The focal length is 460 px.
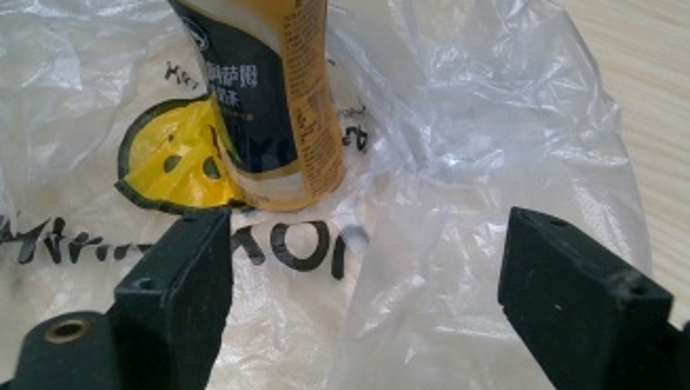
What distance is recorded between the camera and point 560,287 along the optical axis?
0.078m

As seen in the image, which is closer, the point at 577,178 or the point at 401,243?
the point at 577,178

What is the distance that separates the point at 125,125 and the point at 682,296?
28.6 cm

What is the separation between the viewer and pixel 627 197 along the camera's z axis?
0.144 metres

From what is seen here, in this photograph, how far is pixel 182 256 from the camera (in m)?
0.078

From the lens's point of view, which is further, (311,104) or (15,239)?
(15,239)

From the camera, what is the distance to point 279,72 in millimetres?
160

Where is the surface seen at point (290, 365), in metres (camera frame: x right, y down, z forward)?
(-0.021, 0.065, 0.174)

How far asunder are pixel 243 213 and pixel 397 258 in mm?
76

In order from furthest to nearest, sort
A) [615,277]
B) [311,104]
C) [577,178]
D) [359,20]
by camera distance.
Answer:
[359,20], [311,104], [577,178], [615,277]

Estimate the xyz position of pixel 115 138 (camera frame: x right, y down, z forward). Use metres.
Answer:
(-0.131, -0.033, 0.255)

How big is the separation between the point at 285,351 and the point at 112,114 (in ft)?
0.596

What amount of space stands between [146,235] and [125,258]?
1.4cm

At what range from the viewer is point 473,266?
191mm

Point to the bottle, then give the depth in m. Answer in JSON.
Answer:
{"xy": [266, 76], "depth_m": 0.160}

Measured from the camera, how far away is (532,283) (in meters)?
0.086

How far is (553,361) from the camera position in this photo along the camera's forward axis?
8.0cm

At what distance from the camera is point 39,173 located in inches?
9.60
